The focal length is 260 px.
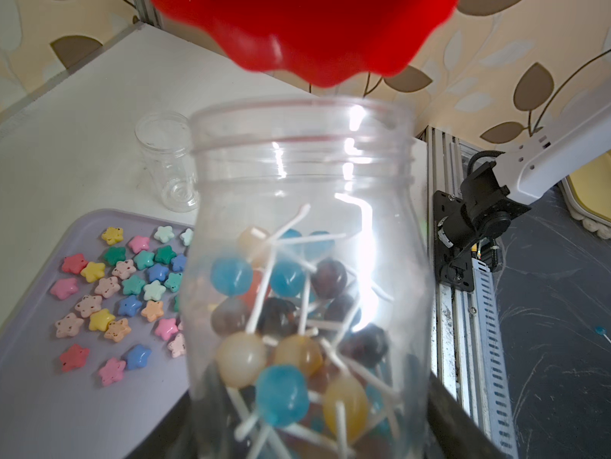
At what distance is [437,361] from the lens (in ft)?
1.20

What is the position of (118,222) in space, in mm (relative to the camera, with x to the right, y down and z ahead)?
(-253, -9, 364)

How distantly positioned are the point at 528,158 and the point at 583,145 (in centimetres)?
5.1

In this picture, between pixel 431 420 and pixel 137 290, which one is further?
pixel 137 290

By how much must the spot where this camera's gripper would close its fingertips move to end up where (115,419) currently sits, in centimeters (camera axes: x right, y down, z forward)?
(-19.6, 12.8, 17.4)

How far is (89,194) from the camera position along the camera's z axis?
14.95 inches

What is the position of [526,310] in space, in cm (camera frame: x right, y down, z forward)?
(39.5, 13.5, 43.4)

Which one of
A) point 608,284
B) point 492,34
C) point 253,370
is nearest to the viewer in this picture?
point 253,370

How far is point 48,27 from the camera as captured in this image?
0.46 m

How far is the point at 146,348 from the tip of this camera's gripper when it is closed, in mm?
287

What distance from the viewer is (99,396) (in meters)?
0.27

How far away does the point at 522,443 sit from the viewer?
13.02 inches

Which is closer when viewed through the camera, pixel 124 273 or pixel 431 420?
pixel 431 420

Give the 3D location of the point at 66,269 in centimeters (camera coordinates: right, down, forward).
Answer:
(-28.1, 4.4, 31.9)

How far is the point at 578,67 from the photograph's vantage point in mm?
468

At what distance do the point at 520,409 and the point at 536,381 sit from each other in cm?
5.8

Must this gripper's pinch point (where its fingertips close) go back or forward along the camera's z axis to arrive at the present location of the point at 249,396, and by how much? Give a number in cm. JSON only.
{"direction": "back", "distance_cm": 3.9}

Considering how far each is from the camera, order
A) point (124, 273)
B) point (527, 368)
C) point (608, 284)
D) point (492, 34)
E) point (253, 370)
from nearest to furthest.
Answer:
point (253, 370)
point (124, 273)
point (527, 368)
point (492, 34)
point (608, 284)

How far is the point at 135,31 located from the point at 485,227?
0.78 metres

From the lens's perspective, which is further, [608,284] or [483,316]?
[608,284]

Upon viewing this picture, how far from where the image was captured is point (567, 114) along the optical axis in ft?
0.93

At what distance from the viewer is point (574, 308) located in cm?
45.8

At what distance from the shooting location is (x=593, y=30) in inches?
16.78

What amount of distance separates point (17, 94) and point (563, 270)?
104.0 cm

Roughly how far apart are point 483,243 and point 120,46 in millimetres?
806

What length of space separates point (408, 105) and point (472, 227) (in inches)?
14.13

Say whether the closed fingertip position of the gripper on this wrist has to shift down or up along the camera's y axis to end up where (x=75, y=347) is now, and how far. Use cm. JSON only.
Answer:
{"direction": "down", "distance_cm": 6.7}
